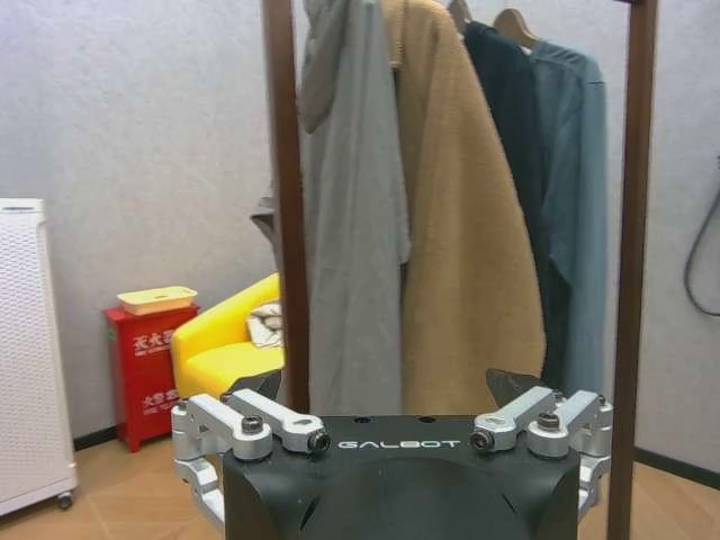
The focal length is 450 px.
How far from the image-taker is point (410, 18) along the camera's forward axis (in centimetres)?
47.5

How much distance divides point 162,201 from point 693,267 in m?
2.125

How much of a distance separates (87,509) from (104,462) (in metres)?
0.283

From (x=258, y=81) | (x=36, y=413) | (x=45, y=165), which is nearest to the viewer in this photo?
(x=36, y=413)

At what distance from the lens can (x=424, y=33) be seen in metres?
0.465

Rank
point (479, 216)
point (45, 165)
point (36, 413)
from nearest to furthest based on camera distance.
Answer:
point (479, 216) → point (36, 413) → point (45, 165)

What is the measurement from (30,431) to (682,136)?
2.324m

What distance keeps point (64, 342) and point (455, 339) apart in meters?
1.868

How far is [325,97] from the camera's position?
0.542m

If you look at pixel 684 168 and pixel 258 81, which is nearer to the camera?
pixel 684 168

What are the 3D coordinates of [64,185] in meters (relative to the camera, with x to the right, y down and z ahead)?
(-1.188, -0.362, 1.751)

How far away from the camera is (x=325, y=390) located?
21.81 inches

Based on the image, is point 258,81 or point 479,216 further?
point 258,81

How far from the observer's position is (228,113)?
2.202m

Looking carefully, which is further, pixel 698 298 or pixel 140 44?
pixel 140 44

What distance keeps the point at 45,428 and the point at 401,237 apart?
1531 mm

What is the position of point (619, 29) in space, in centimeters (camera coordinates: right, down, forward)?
(91.0, -87.2, 155.5)

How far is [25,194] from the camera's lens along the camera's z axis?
165.8 centimetres

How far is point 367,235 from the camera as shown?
0.424 metres

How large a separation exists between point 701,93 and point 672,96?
7.9cm

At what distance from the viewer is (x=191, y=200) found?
2112mm

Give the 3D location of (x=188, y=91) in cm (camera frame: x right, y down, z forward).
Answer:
(-81.1, -86.0, 205.4)

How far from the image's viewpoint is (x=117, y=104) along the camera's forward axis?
1.858 m
